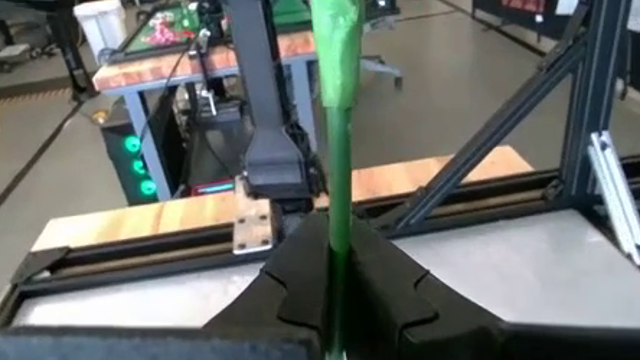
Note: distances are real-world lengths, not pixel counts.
The spot at (84, 275) and the spot at (105, 196) sit about 83.5 in from each other.
Taking depth into account, the spot at (630, 293) and the spot at (160, 172) are 61.4 in apart.
Straight-line distance, the spot at (61, 235) to the spot at (526, 110): 26.2 in.
The spot at (526, 110) lies at roughly 21.1 in from the camera.
The z-distance from the camera to the spot at (208, 3) is 56.6 in.
Between the spot at (61, 235) and the spot at (84, 275), the lens is nearest to the spot at (84, 275).
